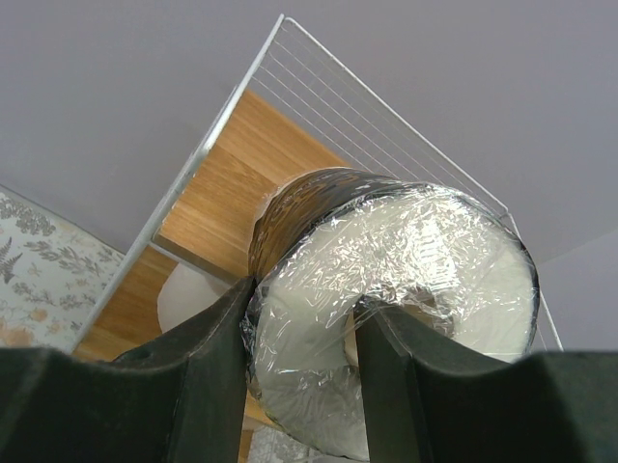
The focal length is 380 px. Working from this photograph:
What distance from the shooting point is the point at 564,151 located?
1.330ft

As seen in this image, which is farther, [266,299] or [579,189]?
[579,189]

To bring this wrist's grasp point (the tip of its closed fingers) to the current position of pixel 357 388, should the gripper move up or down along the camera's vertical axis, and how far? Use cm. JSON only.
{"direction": "down", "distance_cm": 2.9}

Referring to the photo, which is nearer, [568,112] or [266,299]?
[266,299]

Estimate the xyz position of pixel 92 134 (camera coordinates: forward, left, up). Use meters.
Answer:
(0.495, 0.286, 0.133)

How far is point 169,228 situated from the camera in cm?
20.5

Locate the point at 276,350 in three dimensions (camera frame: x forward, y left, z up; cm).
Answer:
(11.0, 1.0, -3.3)

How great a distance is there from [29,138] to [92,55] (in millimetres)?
179

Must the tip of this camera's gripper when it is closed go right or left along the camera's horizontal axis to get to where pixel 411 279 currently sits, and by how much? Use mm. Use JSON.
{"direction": "right", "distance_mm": 32}

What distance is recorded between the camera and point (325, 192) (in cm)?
13.4

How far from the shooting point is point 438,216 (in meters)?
0.12

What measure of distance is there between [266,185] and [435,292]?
0.607 feet

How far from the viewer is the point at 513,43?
344 millimetres

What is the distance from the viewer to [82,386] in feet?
0.12

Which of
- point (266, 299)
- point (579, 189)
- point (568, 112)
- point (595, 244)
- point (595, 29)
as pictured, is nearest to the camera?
point (266, 299)

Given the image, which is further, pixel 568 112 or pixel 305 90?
pixel 568 112

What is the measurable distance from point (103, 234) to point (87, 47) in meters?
0.30

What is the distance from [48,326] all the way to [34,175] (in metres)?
0.22

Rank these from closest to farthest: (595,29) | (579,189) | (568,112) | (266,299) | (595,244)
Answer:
1. (266,299)
2. (595,29)
3. (568,112)
4. (579,189)
5. (595,244)

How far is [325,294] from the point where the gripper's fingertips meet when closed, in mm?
39

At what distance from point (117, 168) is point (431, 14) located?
43.7 cm

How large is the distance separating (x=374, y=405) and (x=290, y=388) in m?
0.03

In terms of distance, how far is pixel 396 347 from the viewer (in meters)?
0.08

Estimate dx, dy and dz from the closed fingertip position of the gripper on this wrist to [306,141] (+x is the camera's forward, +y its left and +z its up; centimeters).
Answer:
(20.1, 0.1, 10.6)

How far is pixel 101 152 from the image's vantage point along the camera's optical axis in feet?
1.69

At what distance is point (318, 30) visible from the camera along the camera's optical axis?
363mm

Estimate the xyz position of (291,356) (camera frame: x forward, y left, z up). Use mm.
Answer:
(111, 5, -35)
